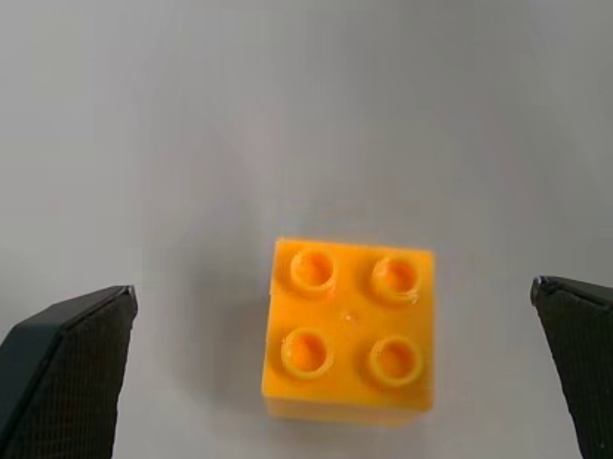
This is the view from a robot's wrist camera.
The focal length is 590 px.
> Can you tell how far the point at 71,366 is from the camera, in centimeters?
7.0cm
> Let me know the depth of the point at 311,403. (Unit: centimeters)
11.4cm
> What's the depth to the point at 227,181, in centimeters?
17.0cm
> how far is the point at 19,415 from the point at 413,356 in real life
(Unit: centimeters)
7.6cm
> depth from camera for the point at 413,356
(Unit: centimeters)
11.4cm
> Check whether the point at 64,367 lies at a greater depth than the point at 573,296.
no
